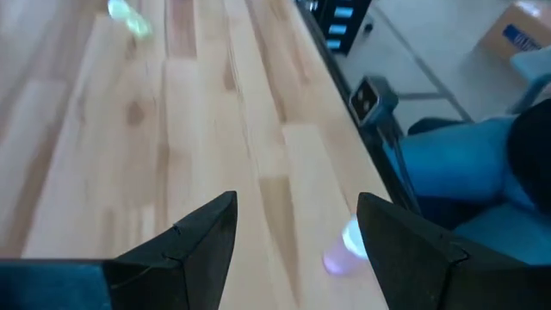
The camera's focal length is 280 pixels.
Before approaching the pink bottle @ <346, 250>, the arm must first move four centimetres right and seven centimetres down.
